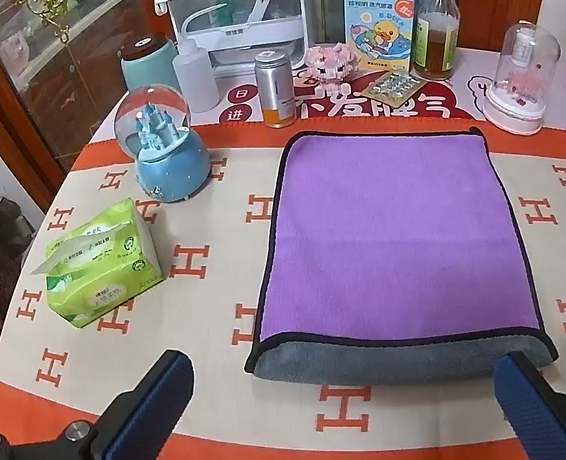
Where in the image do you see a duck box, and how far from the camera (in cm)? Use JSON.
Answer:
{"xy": [380, 23], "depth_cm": 54.8}

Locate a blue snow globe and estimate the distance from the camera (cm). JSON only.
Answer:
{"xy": [165, 153], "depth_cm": 42.8}

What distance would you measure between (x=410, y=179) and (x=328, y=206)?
11.2cm

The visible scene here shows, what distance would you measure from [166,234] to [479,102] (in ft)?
1.774

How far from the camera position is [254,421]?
0.298 m

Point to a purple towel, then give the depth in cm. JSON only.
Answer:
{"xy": [395, 236], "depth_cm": 38.9}

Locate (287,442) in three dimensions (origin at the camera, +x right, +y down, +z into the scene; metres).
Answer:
(-0.002, 0.186, 0.282)

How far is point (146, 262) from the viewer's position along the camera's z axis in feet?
1.216

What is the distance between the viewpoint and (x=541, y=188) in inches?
15.85

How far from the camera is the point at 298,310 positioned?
1.159 feet

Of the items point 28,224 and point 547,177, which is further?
point 28,224

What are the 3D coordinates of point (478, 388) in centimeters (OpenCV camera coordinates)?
(17.7, 14.7, 27.6)

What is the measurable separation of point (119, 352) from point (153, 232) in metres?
0.162

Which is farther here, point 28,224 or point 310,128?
point 28,224

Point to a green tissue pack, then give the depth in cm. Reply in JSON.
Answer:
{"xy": [102, 265], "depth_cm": 35.8}

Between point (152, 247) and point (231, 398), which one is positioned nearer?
point (231, 398)

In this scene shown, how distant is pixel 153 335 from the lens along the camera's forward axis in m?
0.366

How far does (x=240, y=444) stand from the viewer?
0.937 feet

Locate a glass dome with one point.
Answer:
[519,82]

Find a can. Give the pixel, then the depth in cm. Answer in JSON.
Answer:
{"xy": [275, 87], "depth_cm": 49.2}

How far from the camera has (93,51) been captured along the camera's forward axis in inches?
47.24

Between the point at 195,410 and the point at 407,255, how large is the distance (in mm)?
271

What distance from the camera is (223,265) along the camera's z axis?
1.334 ft
